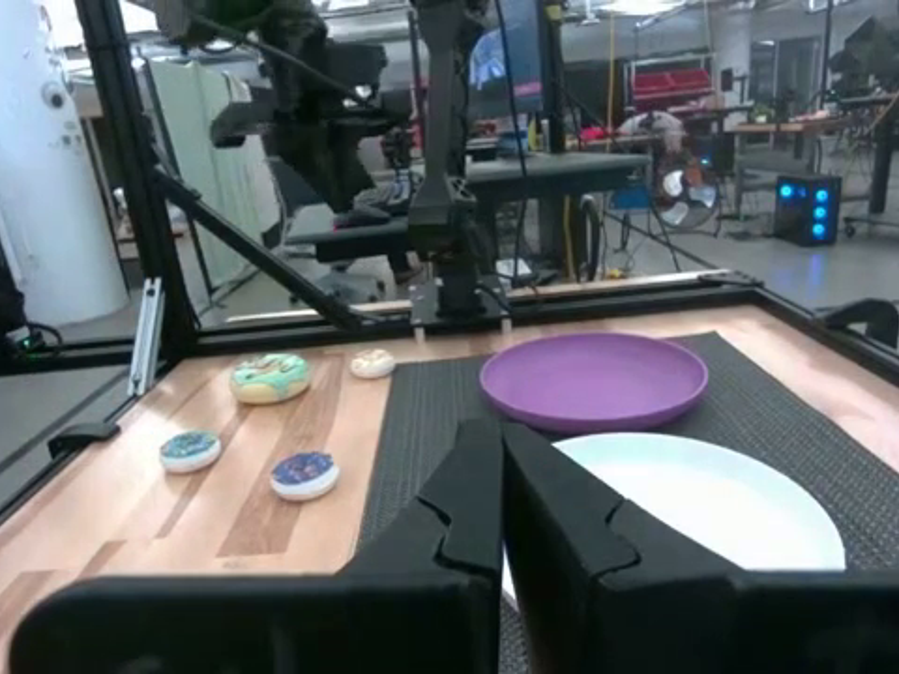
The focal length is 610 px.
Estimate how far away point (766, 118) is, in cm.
379.3
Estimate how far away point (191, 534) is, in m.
0.418
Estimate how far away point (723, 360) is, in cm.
59.5
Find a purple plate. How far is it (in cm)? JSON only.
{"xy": [594, 382], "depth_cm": 56.1}
